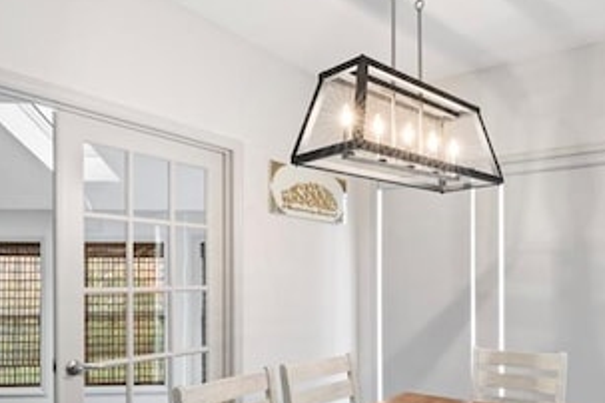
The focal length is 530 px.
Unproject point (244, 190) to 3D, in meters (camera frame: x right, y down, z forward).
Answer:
(-0.32, -0.04, 3.23)

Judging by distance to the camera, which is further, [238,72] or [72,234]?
[238,72]

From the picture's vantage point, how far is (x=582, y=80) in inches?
127

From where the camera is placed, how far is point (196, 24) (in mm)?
3110

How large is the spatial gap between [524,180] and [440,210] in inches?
24.1

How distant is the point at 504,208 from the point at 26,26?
2723 millimetres

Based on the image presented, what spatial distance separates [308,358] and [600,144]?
7.46ft

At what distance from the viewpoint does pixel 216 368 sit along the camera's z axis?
2957mm

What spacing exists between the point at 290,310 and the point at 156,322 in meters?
0.98

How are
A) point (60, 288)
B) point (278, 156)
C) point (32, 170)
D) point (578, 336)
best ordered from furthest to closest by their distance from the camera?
point (32, 170), point (278, 156), point (578, 336), point (60, 288)

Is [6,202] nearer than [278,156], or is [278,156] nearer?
[278,156]

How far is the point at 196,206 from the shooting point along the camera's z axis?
9.94 feet

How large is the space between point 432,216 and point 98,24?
7.58 feet

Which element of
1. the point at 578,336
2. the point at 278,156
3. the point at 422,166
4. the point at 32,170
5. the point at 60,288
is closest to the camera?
the point at 422,166

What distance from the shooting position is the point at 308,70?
12.6 ft

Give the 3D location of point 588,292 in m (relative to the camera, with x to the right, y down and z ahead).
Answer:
(1.75, 0.55, 3.00)

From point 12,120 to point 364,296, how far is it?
9.64ft

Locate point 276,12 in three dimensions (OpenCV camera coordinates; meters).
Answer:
(-0.11, -0.98, 3.07)

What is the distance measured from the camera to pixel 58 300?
7.78 ft

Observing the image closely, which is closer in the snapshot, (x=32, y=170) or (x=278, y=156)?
(x=278, y=156)

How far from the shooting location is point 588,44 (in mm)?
3209

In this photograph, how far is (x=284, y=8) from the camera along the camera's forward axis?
9.92 feet

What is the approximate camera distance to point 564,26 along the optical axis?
302 centimetres
